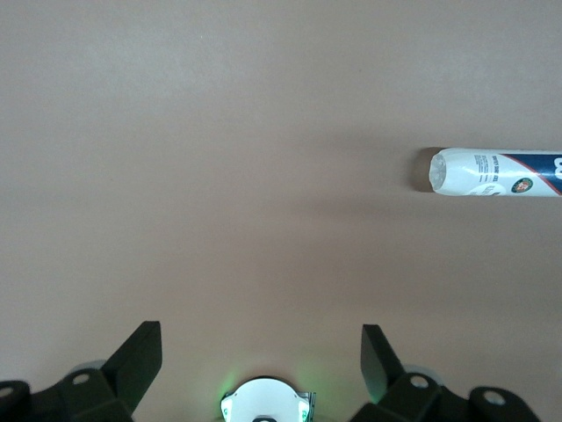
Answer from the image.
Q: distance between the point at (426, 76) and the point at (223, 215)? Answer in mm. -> 399 mm.
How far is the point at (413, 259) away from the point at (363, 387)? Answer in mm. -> 312 mm.
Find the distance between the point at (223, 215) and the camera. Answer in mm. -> 593 mm.
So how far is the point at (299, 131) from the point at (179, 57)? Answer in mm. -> 212 mm.
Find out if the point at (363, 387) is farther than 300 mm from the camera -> Yes.
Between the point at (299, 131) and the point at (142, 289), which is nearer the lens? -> The point at (299, 131).
